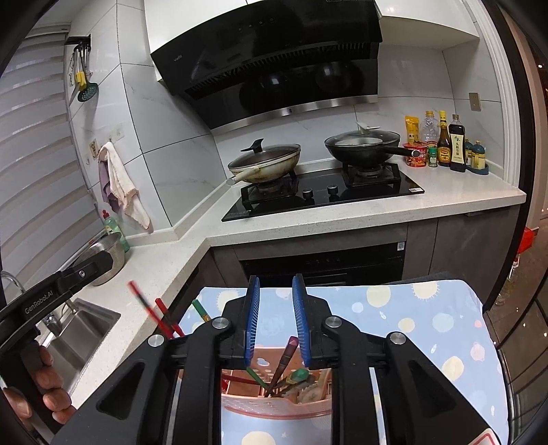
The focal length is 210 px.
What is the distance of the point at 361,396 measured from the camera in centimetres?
4.1

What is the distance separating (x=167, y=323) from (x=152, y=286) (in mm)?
122

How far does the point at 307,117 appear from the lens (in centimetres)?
98.3

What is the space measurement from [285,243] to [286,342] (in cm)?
36.3

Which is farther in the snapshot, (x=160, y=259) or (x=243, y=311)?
(x=160, y=259)

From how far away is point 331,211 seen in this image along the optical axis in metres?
0.650

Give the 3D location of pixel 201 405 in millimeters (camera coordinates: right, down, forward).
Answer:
(-20, 47, 39)

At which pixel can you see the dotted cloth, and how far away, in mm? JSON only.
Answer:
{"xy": [428, 325], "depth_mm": 290}

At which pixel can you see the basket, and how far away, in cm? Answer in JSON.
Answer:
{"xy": [274, 407], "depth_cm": 18.8}

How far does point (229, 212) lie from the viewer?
85.1cm

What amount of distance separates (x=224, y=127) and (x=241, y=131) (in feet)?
0.333

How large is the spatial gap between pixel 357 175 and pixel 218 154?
2.573 feet

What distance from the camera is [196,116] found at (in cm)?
94.0

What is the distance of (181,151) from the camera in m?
0.829

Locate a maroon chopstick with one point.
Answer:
[284, 359]

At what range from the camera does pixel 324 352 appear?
64 millimetres

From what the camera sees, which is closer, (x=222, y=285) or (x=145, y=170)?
(x=145, y=170)

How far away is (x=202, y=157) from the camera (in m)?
0.994

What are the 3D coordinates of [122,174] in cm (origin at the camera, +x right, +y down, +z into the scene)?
(-57.3, -20.8, 62.7)

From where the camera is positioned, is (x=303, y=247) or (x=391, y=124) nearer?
(x=303, y=247)
